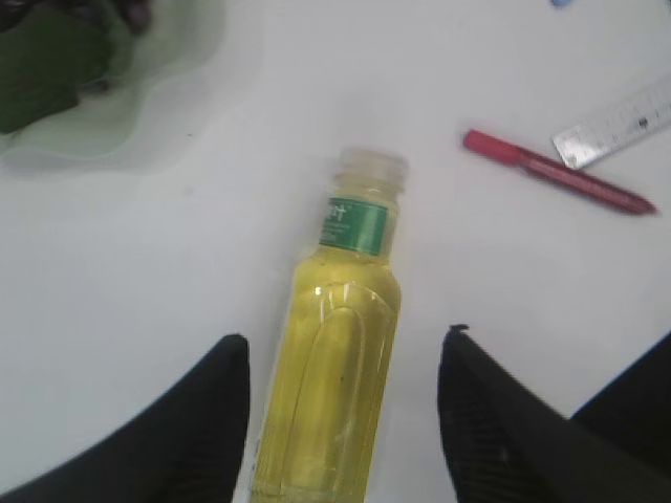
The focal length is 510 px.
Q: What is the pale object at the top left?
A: A pale green dish or bowl
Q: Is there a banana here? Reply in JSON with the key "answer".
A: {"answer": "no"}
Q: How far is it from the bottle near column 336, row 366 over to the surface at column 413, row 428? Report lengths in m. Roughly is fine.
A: approximately 0.09 m
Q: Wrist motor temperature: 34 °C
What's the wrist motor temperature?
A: The wrist motor temperature is 34 °C.
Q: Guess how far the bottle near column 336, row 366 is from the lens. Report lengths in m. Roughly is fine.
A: approximately 0.27 m
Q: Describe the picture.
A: A clear bottle of yellow liquid lies on a white surface between dark gripper fingers, with a red pen-like item, part of a ruler and a pale green dish nearby.
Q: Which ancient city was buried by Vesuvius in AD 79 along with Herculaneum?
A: Pompeii was buried along with Herculaneum when Vesuvius erupted in AD 79.
